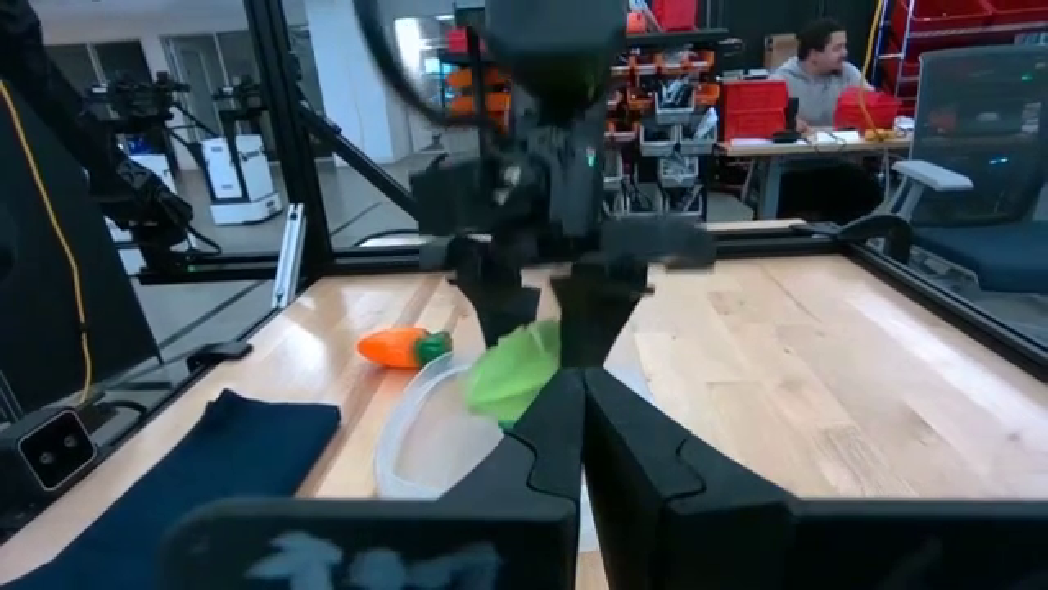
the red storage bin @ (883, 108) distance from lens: 2520mm
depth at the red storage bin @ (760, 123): 2623mm
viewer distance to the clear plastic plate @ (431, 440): 405mm
